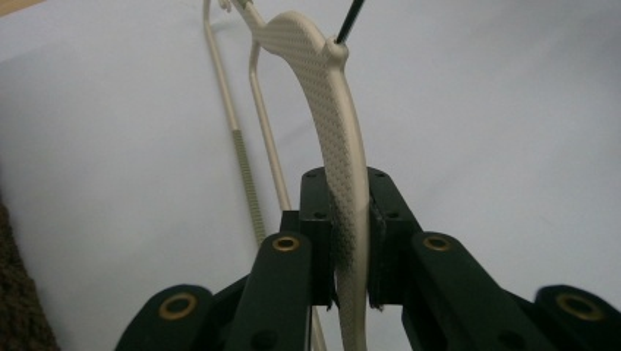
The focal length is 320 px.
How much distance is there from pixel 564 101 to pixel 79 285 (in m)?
0.353

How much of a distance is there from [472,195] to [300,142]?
0.118 meters

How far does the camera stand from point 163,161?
0.214 m

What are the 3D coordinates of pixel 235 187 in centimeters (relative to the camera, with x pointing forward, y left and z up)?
(20.5, 4.8, -0.9)

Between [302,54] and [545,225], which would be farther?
[545,225]

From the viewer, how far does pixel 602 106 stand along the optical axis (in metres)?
0.241

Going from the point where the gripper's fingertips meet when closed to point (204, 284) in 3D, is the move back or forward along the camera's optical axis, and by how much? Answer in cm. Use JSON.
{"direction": "forward", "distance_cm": 6.3}

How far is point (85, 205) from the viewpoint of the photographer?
0.650ft

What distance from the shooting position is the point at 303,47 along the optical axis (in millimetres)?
82

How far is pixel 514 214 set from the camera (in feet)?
0.649

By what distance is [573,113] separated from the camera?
0.780 feet

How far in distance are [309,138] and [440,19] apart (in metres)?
0.181

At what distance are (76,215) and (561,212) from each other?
0.994 feet

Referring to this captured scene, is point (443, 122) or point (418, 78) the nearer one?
point (443, 122)

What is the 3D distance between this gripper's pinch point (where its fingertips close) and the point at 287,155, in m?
0.110

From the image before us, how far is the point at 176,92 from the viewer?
0.804 ft

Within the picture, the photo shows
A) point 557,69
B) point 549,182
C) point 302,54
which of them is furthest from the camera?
point 557,69

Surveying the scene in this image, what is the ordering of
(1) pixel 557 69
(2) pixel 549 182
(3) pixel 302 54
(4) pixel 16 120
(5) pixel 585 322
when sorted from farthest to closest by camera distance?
1. (1) pixel 557 69
2. (4) pixel 16 120
3. (2) pixel 549 182
4. (3) pixel 302 54
5. (5) pixel 585 322

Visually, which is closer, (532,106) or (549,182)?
(549,182)

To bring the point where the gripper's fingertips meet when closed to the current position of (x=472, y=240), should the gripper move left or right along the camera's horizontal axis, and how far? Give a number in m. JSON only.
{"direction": "right", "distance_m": 0.087}

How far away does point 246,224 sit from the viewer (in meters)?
0.193

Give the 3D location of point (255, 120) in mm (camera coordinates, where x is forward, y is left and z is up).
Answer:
(232, 39, 40)

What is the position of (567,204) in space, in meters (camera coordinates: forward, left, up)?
(0.201, -0.165, -0.019)

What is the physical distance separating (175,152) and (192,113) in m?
0.036

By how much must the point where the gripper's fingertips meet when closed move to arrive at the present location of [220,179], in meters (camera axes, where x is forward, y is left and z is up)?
(0.096, 0.069, 0.004)

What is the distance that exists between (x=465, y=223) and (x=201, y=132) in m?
0.186

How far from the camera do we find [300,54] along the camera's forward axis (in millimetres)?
85
